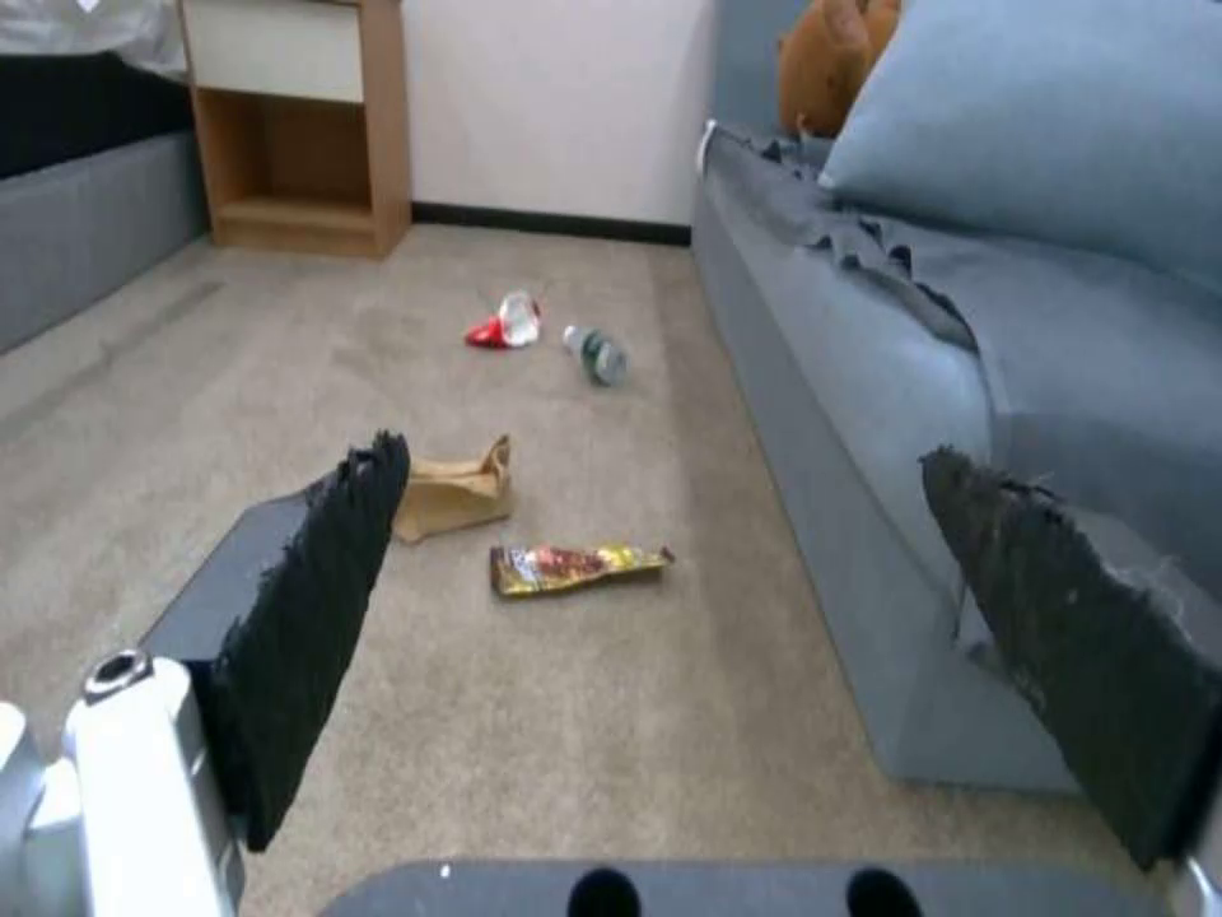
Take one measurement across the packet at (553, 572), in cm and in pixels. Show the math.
Physical span ≈ 20.6 cm
Endpoints: (490, 572), (658, 572)
Span in pixels = 658 - 490 = 168 px
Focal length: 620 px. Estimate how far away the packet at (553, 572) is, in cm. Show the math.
Distance from the camera = focal length × physical span / span in pixels = 620 × 20.6 / 168 = 76.0 cm
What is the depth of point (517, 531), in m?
0.804
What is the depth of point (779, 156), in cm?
99.9
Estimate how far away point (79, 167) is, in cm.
115.9
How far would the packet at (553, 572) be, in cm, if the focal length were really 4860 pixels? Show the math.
Distance from the camera = focal length × physical span / span in pixels = 4860 × 20.6 / 168 = 595.9 cm
